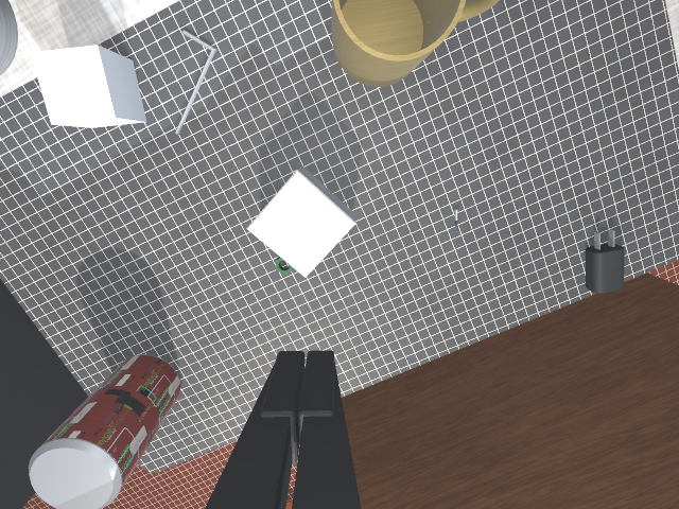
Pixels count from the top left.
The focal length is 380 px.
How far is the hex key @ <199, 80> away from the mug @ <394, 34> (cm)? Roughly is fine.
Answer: 16 cm
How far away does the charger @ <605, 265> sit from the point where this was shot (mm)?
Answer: 345 mm
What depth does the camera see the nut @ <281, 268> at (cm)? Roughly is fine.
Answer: 36 cm
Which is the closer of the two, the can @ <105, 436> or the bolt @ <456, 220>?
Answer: the can
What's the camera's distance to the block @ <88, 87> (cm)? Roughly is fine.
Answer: 27 cm
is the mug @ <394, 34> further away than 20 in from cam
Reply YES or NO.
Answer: NO
